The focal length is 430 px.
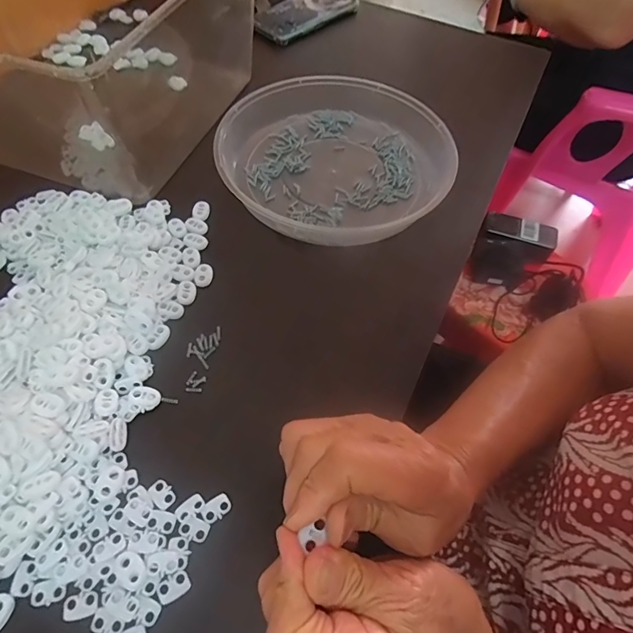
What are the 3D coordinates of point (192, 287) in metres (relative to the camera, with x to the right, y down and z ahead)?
(-0.106, -0.024, 0.365)

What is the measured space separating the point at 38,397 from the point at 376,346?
0.26 meters

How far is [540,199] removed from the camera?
4.820ft

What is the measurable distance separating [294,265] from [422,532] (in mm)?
250

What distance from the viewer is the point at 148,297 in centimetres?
34.7

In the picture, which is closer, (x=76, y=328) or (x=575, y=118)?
(x=76, y=328)

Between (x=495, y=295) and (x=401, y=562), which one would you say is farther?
(x=495, y=295)

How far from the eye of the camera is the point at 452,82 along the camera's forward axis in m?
0.69

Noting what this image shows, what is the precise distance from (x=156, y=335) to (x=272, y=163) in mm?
228

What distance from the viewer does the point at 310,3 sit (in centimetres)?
63.7

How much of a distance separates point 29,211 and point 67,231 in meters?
0.06

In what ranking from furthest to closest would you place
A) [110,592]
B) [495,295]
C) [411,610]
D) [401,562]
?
1. [495,295]
2. [110,592]
3. [401,562]
4. [411,610]

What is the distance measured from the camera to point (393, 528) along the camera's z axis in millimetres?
208

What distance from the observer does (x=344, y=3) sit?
25.36 inches

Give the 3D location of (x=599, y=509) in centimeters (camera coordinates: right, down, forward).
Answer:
(15.0, 10.3, 22.6)

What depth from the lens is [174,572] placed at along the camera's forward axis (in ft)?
0.84

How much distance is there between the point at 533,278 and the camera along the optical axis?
0.76m

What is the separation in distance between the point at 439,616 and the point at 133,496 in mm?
197

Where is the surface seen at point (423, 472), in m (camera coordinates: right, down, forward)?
(0.049, 0.072, 0.196)

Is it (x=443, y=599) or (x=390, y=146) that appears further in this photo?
(x=390, y=146)

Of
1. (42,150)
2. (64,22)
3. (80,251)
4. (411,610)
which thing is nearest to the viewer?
(411,610)

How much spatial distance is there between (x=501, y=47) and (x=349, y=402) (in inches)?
22.51

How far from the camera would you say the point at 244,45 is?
54.3 centimetres
